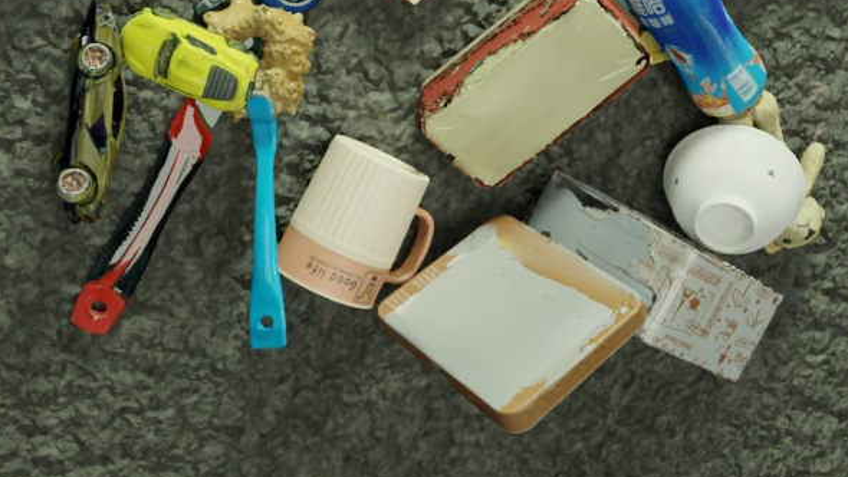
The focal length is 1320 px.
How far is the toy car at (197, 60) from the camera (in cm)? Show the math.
Opposite edges: (121, 30), (252, 86)
Physical size ~ 9.7 cm
Size in the image = sqrt((252 - 121)**2 + (86 - 30)**2) = 142 px
Distance from the camera = focal length * physical size / size in the image = 1320 * 9.7 / 142 = 90.2 cm
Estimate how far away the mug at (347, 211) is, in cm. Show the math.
Opposite edges: (397, 158), (327, 299)
Physical size ~ 11.8 cm
Size in the image = sqrt((397 - 327)**2 + (299 - 158)**2) = 157 px
Distance from the camera = focal length * physical size / size in the image = 1320 * 11.8 / 157 = 99.2 cm
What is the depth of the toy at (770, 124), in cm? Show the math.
Opposite edges: (765, 89), (817, 238)
Physical size ~ 13.4 cm
Size in the image = sqrt((817 - 765)**2 + (238 - 89)**2) = 158 px
Distance from the camera = focal length * physical size / size in the image = 1320 * 13.4 / 158 = 111.9 cm
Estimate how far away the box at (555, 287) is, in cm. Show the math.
Opposite edges: (475, 230), (736, 379)
Physical size ~ 22.4 cm
Size in the image = sqrt((736 - 475)**2 + (379 - 230)**2) = 301 px
Distance from the camera = focal length * physical size / size in the image = 1320 * 22.4 / 301 = 98.2 cm
